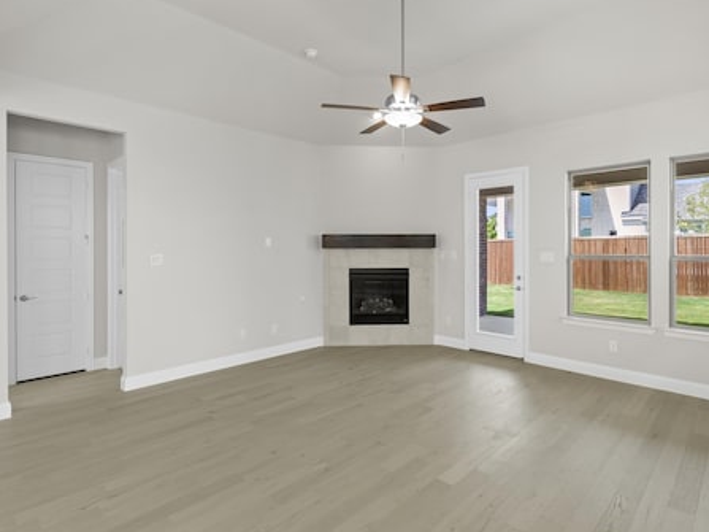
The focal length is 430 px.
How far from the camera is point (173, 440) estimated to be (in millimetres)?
3460

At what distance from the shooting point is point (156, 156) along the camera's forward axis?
192 inches

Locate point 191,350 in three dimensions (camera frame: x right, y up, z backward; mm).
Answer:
(-1839, -953, -5196)

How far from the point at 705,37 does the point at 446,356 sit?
4244mm

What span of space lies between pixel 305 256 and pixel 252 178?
1.32 meters

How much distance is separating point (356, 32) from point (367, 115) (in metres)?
1.77

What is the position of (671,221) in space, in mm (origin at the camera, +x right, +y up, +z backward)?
(3224, 451, -4097)

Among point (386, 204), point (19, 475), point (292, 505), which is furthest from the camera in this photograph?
point (386, 204)

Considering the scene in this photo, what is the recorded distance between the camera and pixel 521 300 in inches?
211

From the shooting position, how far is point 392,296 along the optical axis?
6530mm

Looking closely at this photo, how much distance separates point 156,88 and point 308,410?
138 inches

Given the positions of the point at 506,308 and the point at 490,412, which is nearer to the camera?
the point at 490,412

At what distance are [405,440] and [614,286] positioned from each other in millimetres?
3055

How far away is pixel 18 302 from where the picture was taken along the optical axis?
5.03 m

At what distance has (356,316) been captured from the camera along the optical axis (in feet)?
21.4

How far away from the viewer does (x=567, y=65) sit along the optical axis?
13.3ft

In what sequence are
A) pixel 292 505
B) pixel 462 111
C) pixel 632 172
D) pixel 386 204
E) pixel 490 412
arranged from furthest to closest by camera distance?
pixel 386 204 → pixel 462 111 → pixel 632 172 → pixel 490 412 → pixel 292 505

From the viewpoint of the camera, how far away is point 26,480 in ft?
9.76

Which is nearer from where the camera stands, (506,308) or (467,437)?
(467,437)

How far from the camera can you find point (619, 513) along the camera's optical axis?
2.27 meters

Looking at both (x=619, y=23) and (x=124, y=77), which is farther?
(x=124, y=77)

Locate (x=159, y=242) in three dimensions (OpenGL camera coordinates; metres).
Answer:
(-2.10, 0.27, -4.94)

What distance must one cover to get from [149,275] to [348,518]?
3.55 metres
